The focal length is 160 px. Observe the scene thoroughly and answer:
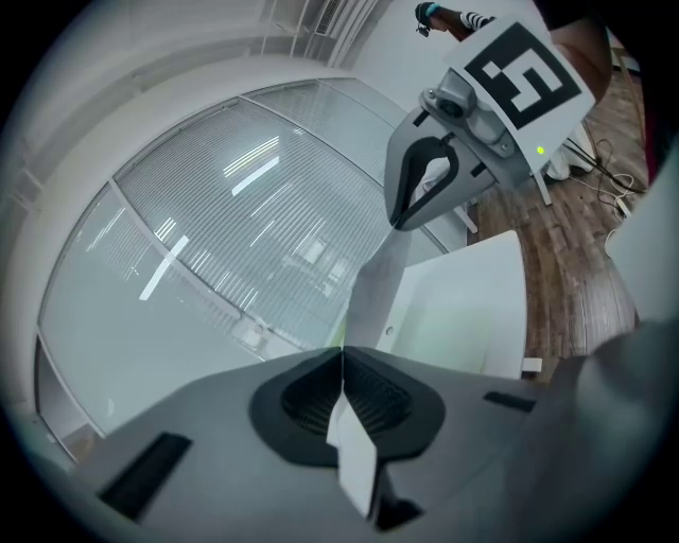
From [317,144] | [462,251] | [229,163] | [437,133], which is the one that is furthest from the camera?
[317,144]

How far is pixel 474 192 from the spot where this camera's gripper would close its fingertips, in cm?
15.4

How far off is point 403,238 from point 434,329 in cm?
27.3

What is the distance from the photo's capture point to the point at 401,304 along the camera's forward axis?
48.1 cm

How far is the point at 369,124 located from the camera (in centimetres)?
104.4

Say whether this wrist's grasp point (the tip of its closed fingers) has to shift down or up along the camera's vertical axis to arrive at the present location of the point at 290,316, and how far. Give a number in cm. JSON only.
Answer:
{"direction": "down", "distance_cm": 13.3}

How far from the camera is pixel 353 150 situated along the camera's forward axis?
874 millimetres

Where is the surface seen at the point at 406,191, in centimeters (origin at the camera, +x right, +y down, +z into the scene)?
(6.2, -7.5, 14.4)

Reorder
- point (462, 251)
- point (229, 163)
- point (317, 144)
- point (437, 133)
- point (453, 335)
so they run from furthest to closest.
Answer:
1. point (317, 144)
2. point (229, 163)
3. point (462, 251)
4. point (453, 335)
5. point (437, 133)

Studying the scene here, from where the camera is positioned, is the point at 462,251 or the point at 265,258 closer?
the point at 462,251

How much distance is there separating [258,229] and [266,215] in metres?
0.071

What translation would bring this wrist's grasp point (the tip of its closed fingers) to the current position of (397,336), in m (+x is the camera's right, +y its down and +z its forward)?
(0.141, 0.140, 0.302)

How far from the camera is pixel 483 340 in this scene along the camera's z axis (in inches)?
8.28

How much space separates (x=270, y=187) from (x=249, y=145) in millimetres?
306

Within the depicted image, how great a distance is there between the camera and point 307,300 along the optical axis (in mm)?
612

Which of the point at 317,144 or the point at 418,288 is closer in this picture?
the point at 418,288

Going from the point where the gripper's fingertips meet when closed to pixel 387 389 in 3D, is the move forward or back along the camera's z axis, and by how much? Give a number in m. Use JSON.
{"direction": "back", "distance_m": 0.050}

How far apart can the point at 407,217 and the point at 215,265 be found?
0.640 meters

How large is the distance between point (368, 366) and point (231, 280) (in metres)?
0.605

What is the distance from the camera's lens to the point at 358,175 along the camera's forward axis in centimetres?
84.2

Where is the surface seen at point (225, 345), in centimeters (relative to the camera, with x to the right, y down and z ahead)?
(-41.7, 27.5, 45.5)

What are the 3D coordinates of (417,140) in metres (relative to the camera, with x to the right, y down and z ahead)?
(0.064, -0.111, 0.110)

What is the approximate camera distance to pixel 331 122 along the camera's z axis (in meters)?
0.879

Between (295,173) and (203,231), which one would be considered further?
(295,173)

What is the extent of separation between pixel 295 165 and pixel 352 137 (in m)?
0.523

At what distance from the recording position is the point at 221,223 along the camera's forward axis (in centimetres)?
53.1

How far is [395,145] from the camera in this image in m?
0.125
